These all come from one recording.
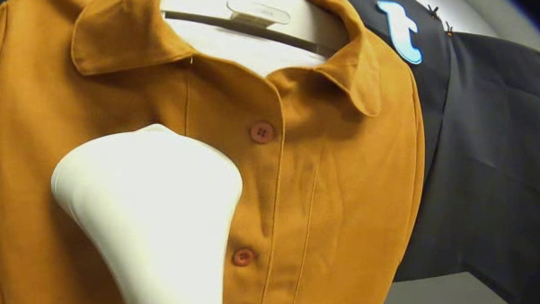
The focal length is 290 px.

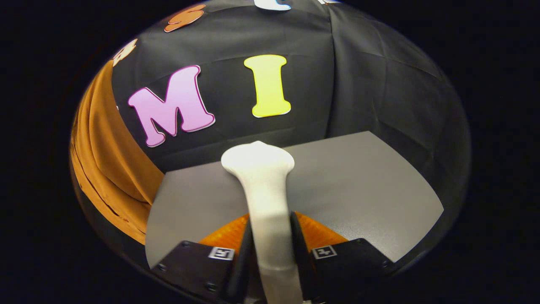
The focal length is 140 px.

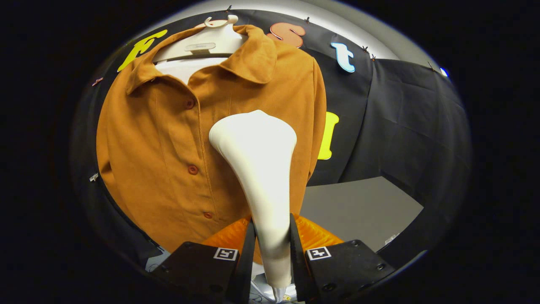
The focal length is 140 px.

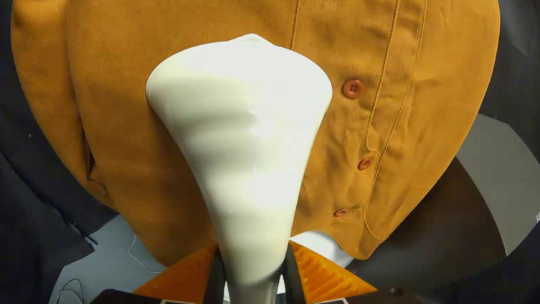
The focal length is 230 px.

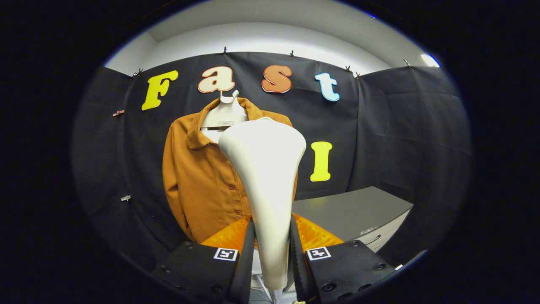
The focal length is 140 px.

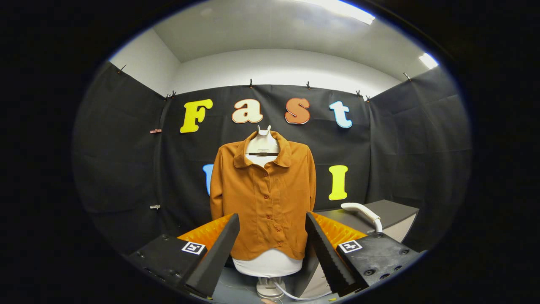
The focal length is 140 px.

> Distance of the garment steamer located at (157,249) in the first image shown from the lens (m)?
0.099 metres, roughly.
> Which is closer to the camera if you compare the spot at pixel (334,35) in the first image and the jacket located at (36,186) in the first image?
The jacket located at (36,186) in the first image sits closer.
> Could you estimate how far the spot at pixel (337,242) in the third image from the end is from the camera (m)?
0.276 metres or so.
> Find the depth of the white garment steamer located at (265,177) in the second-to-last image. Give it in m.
It's 0.118 metres away.
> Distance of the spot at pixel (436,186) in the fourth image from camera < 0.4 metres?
yes
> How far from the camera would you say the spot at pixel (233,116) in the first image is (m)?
That's 0.178 metres.
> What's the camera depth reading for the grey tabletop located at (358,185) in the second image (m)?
0.163 metres or so.
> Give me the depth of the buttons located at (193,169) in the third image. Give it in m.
0.162 metres.
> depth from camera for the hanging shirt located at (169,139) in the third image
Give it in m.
Around 0.139 metres.
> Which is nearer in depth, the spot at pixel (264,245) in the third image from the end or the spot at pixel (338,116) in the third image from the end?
Should be the spot at pixel (264,245) in the third image from the end.
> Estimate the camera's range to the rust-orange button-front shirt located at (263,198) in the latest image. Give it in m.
0.505 metres, roughly.
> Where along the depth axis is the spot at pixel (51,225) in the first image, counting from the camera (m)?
Close to 0.130 metres.
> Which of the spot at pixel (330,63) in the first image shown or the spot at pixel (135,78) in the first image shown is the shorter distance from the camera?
The spot at pixel (135,78) in the first image shown.
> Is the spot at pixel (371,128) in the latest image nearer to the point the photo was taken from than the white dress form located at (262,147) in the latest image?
no
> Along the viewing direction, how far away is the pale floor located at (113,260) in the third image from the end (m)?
The camera is 0.870 metres from the pale floor located at (113,260) in the third image from the end.
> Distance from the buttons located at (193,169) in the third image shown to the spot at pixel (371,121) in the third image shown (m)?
Estimated: 1.101 metres.
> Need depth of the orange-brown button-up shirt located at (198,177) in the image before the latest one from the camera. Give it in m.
The camera is 0.350 metres from the orange-brown button-up shirt located at (198,177) in the image before the latest one.
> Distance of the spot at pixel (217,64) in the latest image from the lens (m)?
Roughly 1.061 metres.
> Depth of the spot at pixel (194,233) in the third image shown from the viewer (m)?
The spot at pixel (194,233) in the third image shown sits about 0.199 metres away.
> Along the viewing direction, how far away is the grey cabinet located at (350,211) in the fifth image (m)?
Maybe 0.417 metres.
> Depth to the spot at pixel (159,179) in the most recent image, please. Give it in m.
The depth is 0.816 metres.
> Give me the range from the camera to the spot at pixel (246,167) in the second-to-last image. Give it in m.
Around 0.119 metres.
